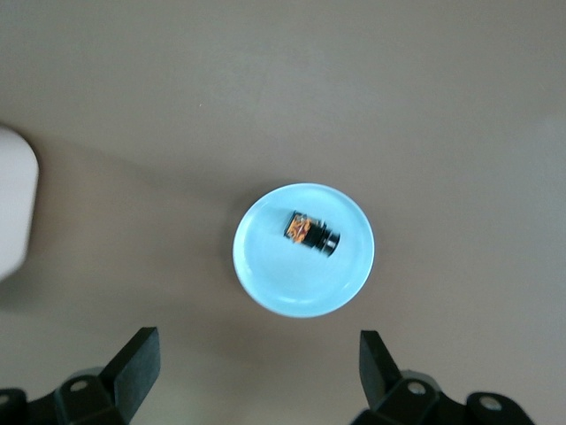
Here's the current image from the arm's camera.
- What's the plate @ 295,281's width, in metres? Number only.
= 0.188
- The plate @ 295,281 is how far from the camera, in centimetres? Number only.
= 47.2
